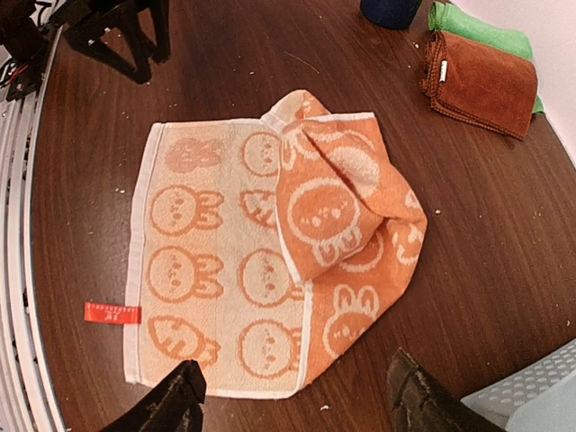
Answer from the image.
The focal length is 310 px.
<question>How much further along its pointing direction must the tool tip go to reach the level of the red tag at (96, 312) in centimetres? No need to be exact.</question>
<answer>Approximately 9 centimeters</answer>
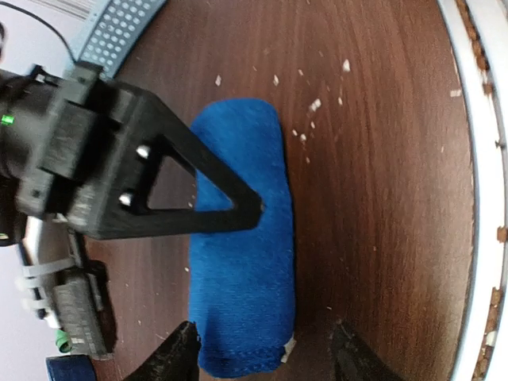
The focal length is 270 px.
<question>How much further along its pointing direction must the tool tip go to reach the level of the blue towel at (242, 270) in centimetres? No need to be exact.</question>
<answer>Approximately 4 centimeters</answer>
